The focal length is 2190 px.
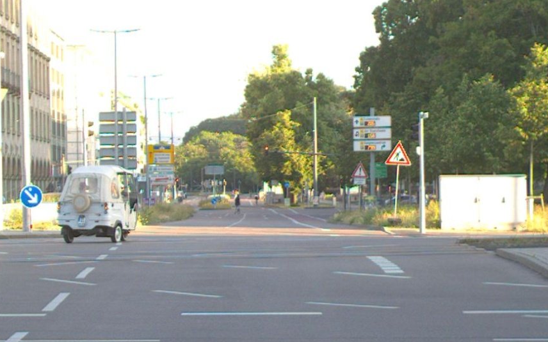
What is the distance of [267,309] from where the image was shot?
23.6 meters

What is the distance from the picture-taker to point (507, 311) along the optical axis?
23.0 m

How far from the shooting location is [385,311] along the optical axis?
2305 cm

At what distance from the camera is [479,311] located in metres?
23.1
